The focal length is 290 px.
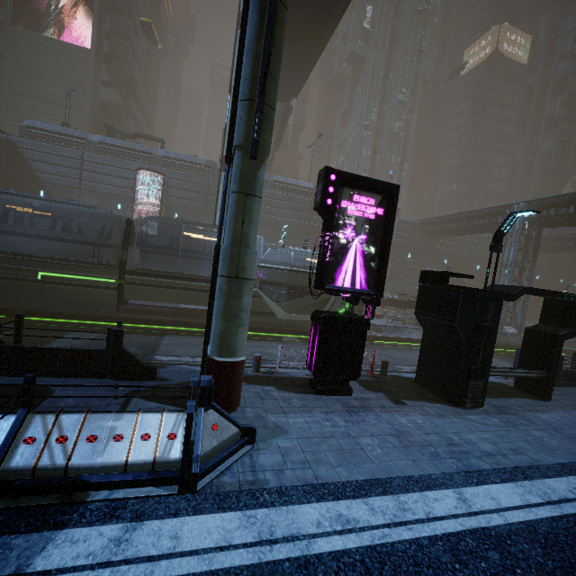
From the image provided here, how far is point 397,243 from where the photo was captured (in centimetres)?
3844

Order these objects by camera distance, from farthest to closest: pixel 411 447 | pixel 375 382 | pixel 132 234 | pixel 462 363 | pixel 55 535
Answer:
pixel 132 234 → pixel 375 382 → pixel 462 363 → pixel 411 447 → pixel 55 535

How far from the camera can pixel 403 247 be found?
3903cm

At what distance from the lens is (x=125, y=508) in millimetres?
3732

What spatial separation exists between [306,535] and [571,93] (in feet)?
280

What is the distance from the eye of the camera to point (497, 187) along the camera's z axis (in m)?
60.9

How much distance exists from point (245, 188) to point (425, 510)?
6409 mm

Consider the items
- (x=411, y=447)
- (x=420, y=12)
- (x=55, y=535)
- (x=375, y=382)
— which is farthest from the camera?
(x=420, y=12)

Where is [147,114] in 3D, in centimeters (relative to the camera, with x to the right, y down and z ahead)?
(-2429, -2987, 4966)

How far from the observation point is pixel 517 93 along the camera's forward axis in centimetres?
5972

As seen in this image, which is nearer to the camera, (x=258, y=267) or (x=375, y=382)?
(x=375, y=382)

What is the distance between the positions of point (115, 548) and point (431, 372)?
9.05 metres

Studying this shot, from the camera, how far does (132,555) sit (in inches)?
125

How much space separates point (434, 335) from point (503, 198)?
69.5 metres

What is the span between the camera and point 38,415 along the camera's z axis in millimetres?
4230

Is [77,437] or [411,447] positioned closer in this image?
[77,437]

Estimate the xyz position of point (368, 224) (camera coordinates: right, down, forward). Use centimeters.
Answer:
(224, -176, 800)

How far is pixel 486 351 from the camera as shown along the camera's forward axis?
859cm

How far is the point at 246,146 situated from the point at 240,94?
3.44ft

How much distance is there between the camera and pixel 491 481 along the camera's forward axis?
525 centimetres

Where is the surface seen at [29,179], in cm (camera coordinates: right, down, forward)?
(-2440, -1023, 2716)

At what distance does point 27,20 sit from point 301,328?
218 ft
